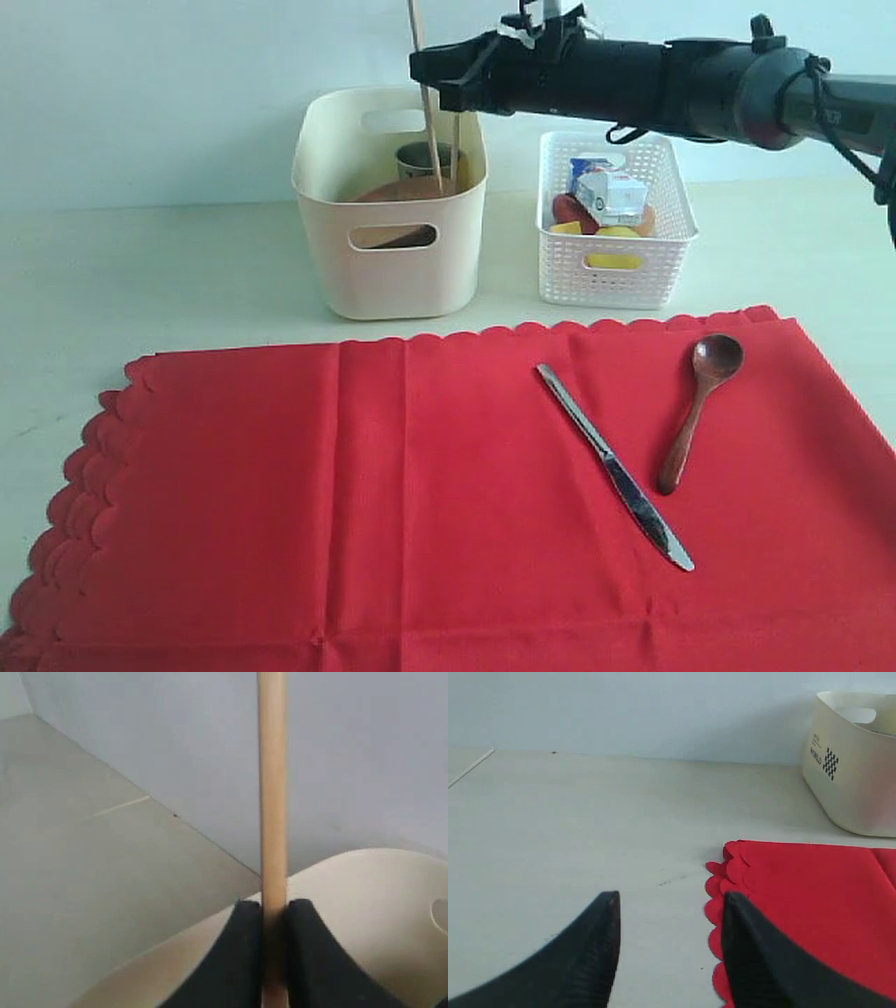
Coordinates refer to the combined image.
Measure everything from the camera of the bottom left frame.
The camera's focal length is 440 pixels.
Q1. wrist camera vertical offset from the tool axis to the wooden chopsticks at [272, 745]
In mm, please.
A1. 51 mm up

